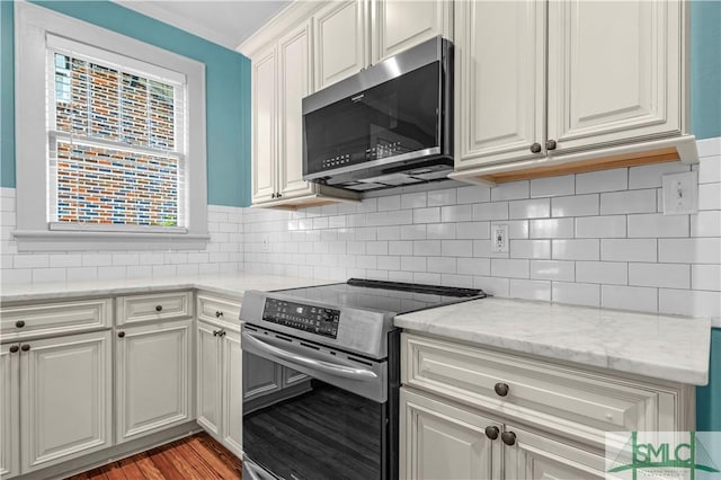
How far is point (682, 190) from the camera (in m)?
1.261
